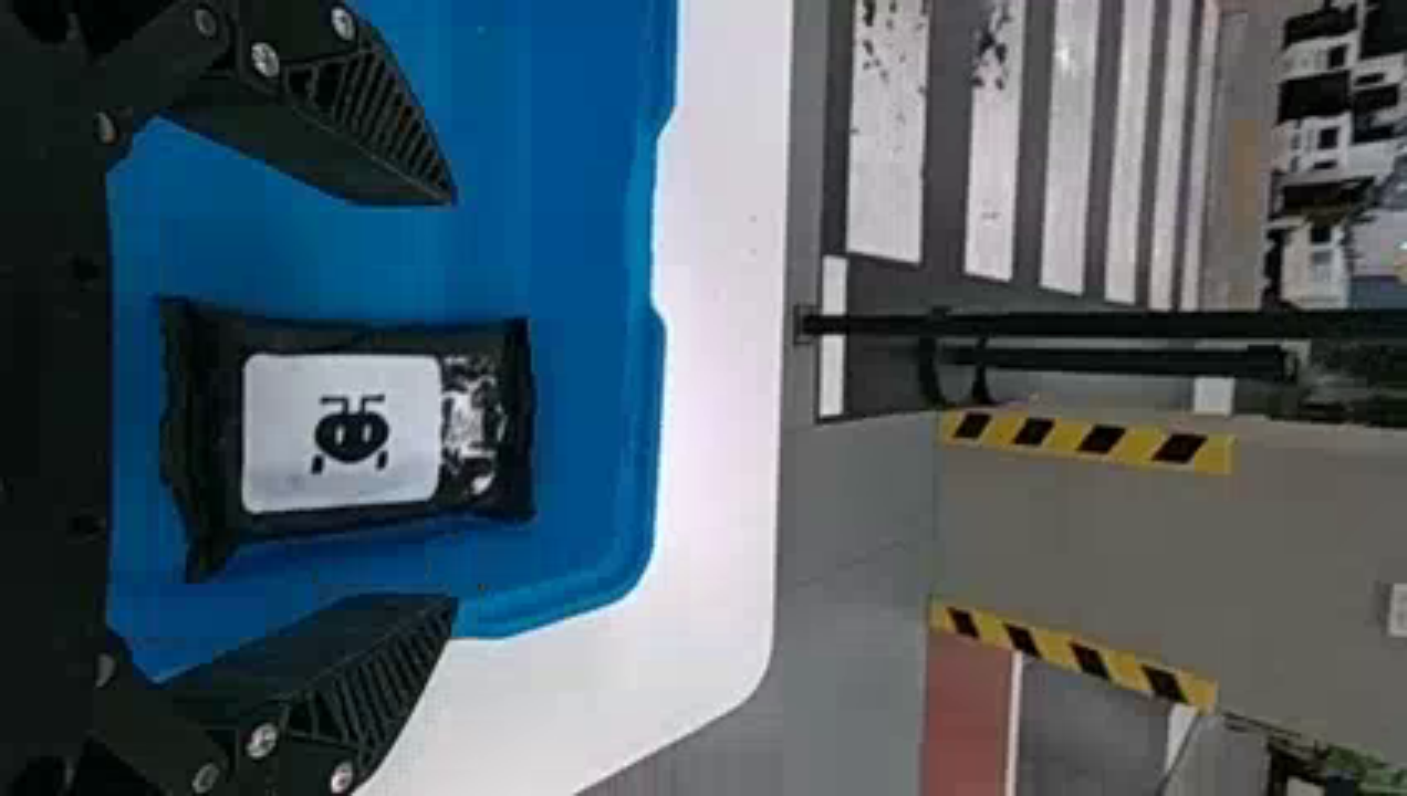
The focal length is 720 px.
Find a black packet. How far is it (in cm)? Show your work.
Pixel: (350, 426)
Edges: (163, 441), (531, 434)
Apparent size = √((531 - 163)² + (441 - 434)²) = 368 px
Real size ≈ 12.8 cm
Distance = focal length · real size / apparent size = 720 · 12.8 / 368 = 25.0 cm
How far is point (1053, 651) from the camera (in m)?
2.09
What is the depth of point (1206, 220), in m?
5.42
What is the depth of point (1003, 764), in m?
2.63
